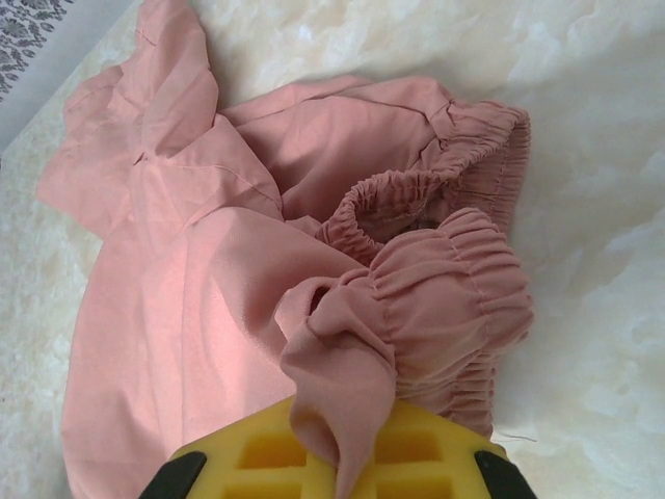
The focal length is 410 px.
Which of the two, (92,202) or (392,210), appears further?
(92,202)

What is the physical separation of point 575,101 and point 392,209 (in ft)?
0.333

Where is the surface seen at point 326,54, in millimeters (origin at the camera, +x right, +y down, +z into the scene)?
(-4, -140, 286)

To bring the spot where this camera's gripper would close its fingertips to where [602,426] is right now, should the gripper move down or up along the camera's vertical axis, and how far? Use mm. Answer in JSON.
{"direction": "down", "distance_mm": 36}

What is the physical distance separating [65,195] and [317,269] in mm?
393

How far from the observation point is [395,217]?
0.187 m

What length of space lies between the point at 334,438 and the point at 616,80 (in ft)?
0.661

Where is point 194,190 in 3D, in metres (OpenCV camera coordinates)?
(-0.087, -0.040, 0.258)

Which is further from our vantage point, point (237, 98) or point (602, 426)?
point (237, 98)

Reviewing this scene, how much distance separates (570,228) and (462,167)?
58 mm

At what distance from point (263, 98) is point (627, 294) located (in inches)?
10.05

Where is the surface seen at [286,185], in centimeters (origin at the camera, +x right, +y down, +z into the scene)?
(-3.0, -4.4, 26.2)

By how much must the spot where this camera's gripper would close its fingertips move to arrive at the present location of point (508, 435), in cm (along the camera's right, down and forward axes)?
(8.1, 4.8, 9.4)

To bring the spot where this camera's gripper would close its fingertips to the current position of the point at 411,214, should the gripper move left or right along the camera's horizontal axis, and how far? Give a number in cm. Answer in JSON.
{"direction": "right", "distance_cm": 3.6}

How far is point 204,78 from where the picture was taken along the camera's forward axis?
32.1cm

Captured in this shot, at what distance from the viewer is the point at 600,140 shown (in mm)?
182

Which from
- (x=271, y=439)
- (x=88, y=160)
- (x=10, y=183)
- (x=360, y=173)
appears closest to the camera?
(x=271, y=439)

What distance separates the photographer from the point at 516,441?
7.29 inches

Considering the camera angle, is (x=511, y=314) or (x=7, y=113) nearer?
(x=511, y=314)

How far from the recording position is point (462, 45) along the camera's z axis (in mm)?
227

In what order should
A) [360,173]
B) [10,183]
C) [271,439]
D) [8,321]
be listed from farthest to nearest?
1. [10,183]
2. [8,321]
3. [360,173]
4. [271,439]

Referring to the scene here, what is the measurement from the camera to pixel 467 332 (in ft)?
0.265

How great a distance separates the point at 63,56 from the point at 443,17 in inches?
22.32

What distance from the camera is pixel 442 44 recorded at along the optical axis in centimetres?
23.5

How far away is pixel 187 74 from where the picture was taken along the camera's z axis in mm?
324

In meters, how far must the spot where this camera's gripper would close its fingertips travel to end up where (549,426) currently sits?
0.134

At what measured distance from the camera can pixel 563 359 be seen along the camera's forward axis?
7.03 inches
